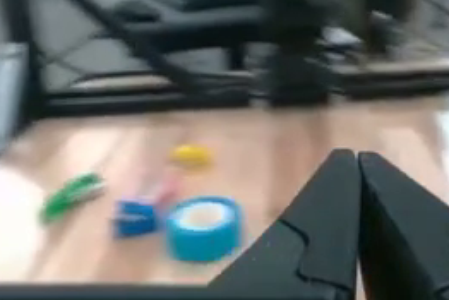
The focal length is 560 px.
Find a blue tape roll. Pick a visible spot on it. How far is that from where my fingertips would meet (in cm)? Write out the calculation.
Where the fingertips would meet: at (358, 174), depth: about 10.9 cm
Blue tape roll: at (206, 218), depth: about 47.5 cm
Ahead = object depth - fingertip depth = 47.5 - 10.9 = 36.6 cm
Right of the fingertips: about -9.4 cm
Down from the fingertips: about 10.0 cm
Distance = sqrt(ahead^2 + right^2 + down^2) = sqrt(36.6^2 + (-9.4)^2 + 10.0^2) = 39.1 cm
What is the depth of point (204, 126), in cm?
71.9
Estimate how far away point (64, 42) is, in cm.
81.1
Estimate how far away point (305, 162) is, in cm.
60.8
